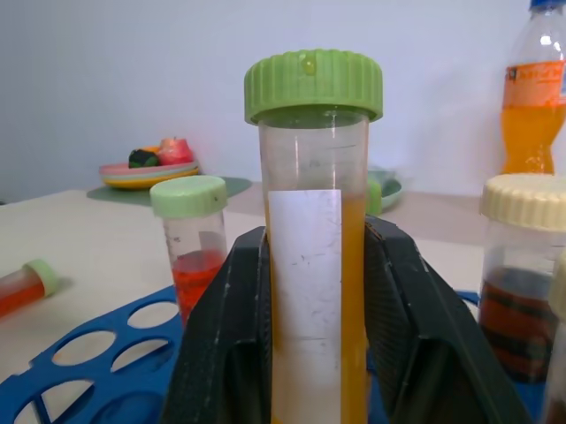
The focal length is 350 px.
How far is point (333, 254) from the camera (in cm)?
7.8
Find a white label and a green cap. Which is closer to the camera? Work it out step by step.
White label: at (305, 218), depth ≈ 7.6 cm
Green cap: at (195, 196), depth ≈ 15.4 cm
Comparison: 7.6 < 15.4
Closer: white label
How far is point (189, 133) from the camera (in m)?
0.773
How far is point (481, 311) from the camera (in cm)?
14.9
